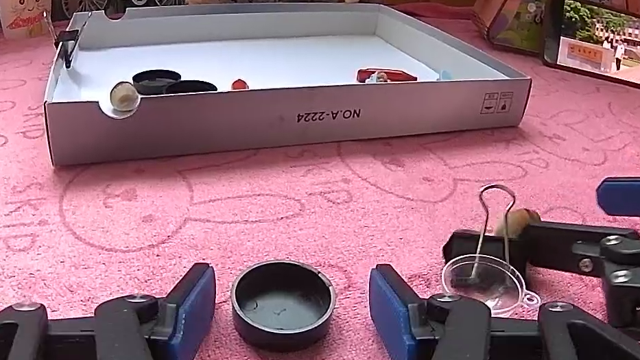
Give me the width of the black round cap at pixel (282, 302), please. 1.3 inches.
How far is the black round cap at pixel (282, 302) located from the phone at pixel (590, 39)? 18.7 inches.
